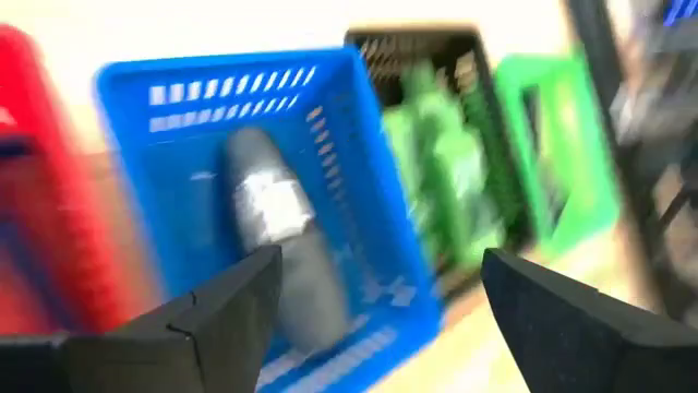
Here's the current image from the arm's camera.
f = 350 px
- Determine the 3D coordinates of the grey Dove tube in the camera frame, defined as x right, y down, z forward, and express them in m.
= [-0.035, 0.006, 0.161]
